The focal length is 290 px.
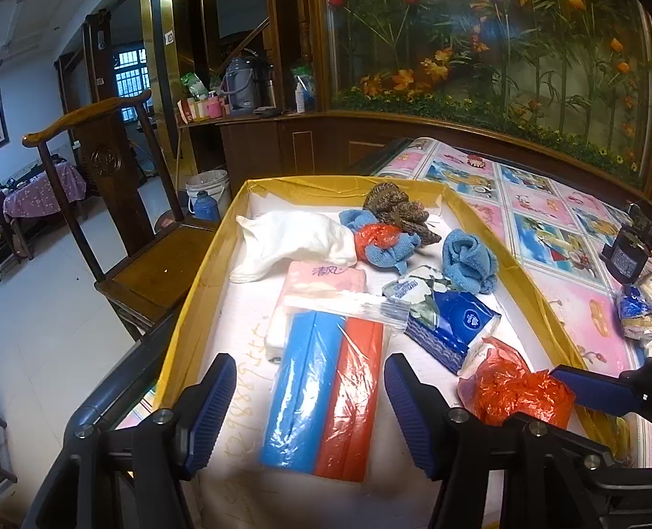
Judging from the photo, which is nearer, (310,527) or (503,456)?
(503,456)

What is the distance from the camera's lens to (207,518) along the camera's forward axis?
90 millimetres

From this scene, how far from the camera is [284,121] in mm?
1349

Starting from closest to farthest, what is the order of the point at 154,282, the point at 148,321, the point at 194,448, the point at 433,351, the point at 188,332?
1. the point at 194,448
2. the point at 188,332
3. the point at 433,351
4. the point at 148,321
5. the point at 154,282

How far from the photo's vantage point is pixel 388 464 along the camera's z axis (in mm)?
119

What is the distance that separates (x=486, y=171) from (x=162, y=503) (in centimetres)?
65.5

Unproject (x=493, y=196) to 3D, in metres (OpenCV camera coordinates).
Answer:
(0.275, -0.115, 0.405)

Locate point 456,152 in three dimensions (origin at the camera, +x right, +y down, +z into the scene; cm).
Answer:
(30.9, -26.6, 59.3)

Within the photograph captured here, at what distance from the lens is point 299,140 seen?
56.20 inches

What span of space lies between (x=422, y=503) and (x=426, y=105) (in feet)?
4.809

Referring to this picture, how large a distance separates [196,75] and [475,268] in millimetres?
2108

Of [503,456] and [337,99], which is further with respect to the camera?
[337,99]

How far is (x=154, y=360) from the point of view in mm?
172

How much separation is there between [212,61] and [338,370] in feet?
7.613

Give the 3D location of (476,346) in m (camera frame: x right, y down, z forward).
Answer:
(0.093, 0.049, 0.154)

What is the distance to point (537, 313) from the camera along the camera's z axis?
6.38 inches

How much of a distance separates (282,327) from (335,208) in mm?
189

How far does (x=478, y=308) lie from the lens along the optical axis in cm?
17.4

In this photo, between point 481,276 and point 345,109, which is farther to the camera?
point 345,109

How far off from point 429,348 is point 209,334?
0.143m

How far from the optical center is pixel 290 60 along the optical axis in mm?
1314

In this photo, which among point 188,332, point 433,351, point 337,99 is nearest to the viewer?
point 188,332

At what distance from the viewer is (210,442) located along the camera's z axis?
7.2cm
